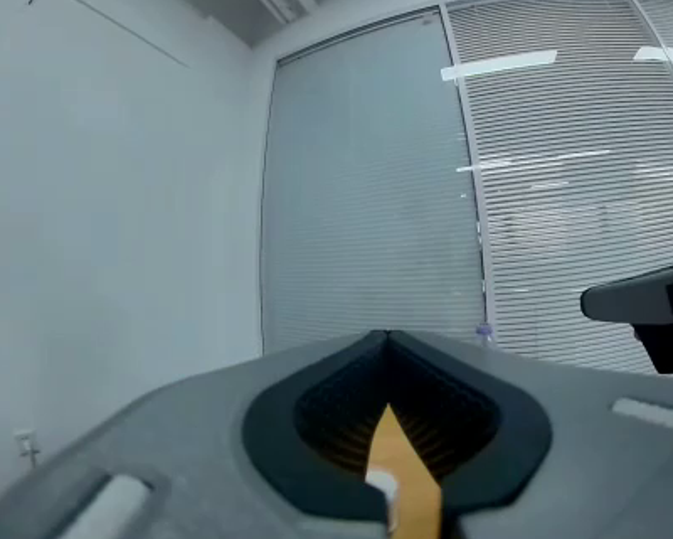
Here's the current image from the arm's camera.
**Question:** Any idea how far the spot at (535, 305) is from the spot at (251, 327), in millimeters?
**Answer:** ~1325 mm

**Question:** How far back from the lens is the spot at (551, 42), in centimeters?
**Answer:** ~55.8 cm

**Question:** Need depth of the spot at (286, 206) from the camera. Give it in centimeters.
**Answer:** ~127.7 cm

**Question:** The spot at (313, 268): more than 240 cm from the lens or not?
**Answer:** no

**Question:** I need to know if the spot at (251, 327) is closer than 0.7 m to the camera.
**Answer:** no

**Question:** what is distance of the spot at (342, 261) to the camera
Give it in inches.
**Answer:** ~44.5 in

